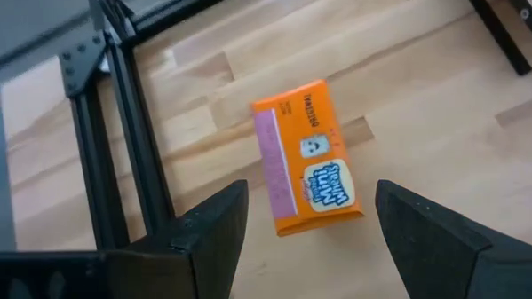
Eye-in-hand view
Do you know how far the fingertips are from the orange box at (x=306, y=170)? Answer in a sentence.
From the end effector fingertips to the orange box at (x=306, y=170) it is 30 millimetres.
